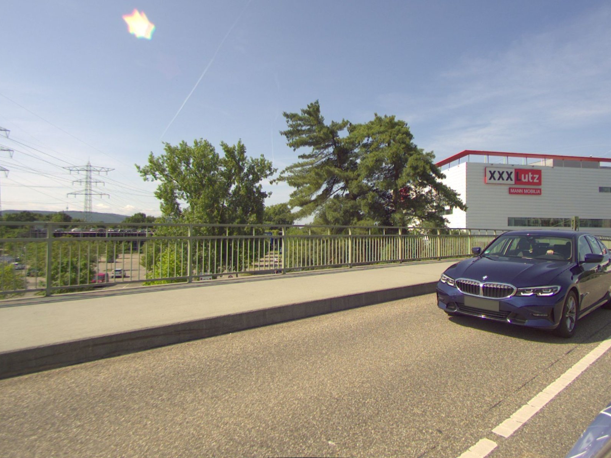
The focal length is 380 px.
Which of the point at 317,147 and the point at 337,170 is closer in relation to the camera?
the point at 337,170

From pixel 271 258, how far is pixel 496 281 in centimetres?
538

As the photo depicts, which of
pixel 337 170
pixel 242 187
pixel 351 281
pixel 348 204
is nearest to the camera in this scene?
pixel 351 281

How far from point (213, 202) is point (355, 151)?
26.9 meters

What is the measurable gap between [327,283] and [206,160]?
3927 cm

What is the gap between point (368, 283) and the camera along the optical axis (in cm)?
799

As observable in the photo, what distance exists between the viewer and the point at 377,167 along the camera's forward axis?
21795 millimetres

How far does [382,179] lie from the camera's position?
20568 mm

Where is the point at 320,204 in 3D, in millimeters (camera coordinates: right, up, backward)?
(969, 1582, -24642)

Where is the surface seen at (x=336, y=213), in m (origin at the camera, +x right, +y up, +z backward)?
(1.71, 0.81, -21.15)

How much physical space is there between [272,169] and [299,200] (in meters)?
23.6

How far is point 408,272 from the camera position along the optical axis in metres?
9.86

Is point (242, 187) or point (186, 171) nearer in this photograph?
point (186, 171)

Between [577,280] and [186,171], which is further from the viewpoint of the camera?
[186,171]

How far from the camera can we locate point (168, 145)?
42441 millimetres

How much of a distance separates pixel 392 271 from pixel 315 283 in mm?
3116

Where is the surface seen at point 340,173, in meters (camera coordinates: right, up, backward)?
(2.08, 3.22, -22.66)

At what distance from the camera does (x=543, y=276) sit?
16.8ft

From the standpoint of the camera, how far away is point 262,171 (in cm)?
4856

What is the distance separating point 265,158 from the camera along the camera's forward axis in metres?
48.4

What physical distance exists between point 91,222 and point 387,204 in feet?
59.0

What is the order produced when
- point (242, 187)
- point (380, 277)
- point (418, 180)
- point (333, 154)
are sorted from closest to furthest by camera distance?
point (380, 277), point (418, 180), point (333, 154), point (242, 187)

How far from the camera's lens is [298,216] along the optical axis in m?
23.3
